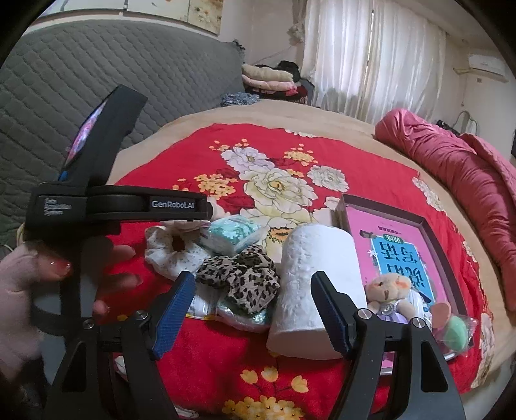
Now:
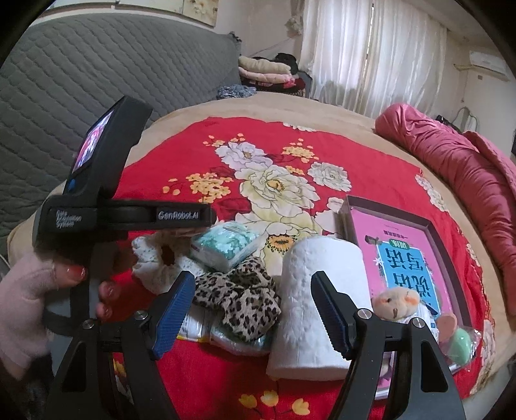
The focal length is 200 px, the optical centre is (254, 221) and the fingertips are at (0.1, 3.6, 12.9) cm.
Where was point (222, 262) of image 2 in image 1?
[228, 248]
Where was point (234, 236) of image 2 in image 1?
[239, 225]
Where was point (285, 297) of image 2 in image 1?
[283, 275]
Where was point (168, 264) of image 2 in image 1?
[178, 250]
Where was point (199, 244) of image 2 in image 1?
[207, 232]
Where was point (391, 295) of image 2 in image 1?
[383, 280]
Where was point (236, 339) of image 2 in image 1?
[240, 312]
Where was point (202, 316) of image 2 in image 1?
[209, 296]
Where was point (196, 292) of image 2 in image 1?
[204, 271]
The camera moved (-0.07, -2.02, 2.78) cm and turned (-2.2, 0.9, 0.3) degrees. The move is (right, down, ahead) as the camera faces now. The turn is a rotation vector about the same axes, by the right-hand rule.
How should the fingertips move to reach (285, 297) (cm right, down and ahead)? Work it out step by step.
Same point in image 1: (283, 275)
Lens distortion: too large to triangulate
Depth by eye ≈ 15.7 cm
Right of the camera ≈ 2.6 cm
Down from the camera ≈ 6.3 cm
From the fingertips = (right, down, depth) − fingertips = (2.6, 6.3, 15.7) − (0.1, 3.6, 12.9) = (2.5, 2.7, 2.8) cm
Between the fingers? no
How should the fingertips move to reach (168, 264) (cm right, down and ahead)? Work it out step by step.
Same point in image 1: (178, 250)
Lens distortion: too large to triangulate
Depth by eye ≈ 20.9 cm
Right of the camera ≈ -9.8 cm
Down from the camera ≈ 4.9 cm
From the fingertips = (right, down, depth) − fingertips = (-9.8, 4.9, 20.9) − (0.1, 3.6, 12.9) = (-9.9, 1.3, 8.0) cm
Between the fingers? no
